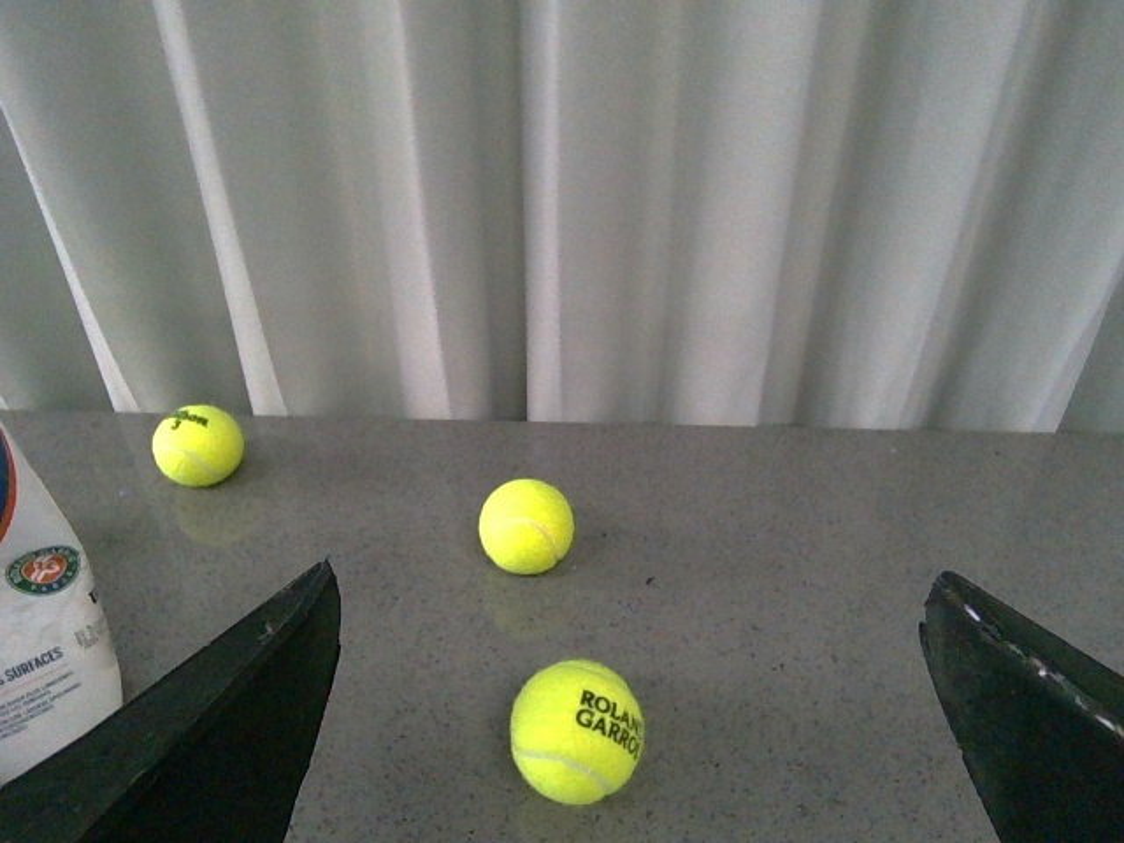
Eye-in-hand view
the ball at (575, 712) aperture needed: 6.6 centimetres
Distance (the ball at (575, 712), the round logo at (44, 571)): 25.8 centimetres
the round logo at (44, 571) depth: 32.4 centimetres
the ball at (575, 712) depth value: 33.6 centimetres
